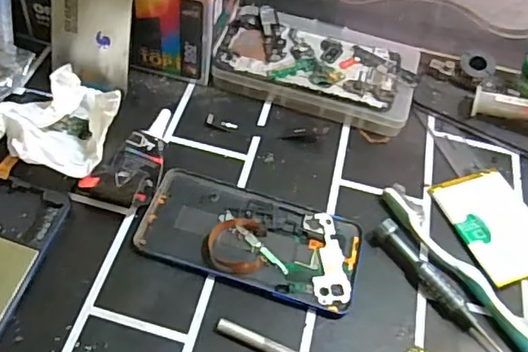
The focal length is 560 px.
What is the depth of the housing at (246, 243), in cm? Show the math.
Edge pixels: (148, 205), (354, 274)
True size ≈ 15.6 cm
Size in pixels = √((354 − 148)² + (274 − 205)²) = 217 px
Depth = focal length × true size ÷ size in pixels = 560 × 15.6 ÷ 217 = 40.3 cm
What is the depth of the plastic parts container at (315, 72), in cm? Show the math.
Edge pixels: (218, 45), (412, 97)
True size ≈ 18.1 cm
Size in pixels = √((412 − 218)² + (97 − 45)²) = 201 px
Depth = focal length × true size ÷ size in pixels = 560 × 18.1 ÷ 201 = 50.4 cm
